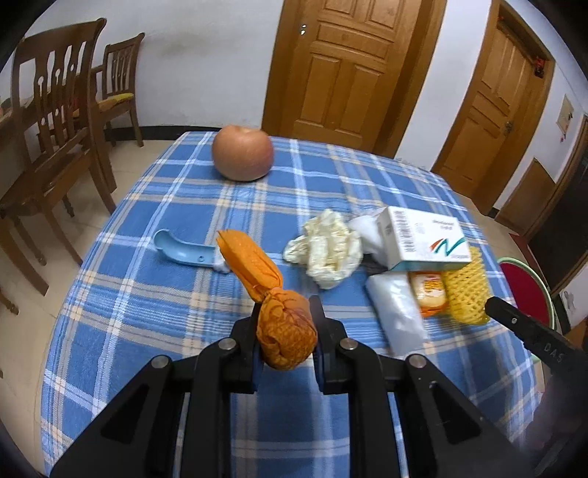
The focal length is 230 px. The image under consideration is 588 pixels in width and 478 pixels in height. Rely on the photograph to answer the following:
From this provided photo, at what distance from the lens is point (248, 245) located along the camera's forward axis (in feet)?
0.35

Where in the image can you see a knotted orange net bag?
(283, 327)

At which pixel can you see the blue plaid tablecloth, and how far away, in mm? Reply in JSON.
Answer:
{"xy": [146, 313], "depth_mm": 137}

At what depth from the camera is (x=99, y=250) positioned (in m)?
0.16

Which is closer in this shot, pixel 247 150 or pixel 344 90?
pixel 247 150

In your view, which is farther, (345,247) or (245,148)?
(245,148)

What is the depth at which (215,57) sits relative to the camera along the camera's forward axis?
1.00 meters

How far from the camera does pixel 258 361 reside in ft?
0.25

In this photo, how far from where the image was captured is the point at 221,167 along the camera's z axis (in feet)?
0.78

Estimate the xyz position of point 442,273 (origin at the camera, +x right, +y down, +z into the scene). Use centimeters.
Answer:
(14.1, 2.8, 17.6)

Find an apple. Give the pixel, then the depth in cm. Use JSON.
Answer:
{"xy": [242, 152], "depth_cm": 22.4}

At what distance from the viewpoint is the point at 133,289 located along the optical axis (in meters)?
0.15

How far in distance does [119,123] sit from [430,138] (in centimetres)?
239.3

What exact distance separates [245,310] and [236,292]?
0.053 feet

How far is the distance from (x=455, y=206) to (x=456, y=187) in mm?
2049

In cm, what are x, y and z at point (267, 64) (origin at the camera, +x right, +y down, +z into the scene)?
(-14.6, -109.2, 105.9)

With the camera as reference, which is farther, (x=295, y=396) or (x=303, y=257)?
(x=303, y=257)

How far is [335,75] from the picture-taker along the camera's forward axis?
1254mm

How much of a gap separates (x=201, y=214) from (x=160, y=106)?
1632 mm

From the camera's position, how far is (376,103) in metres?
1.36
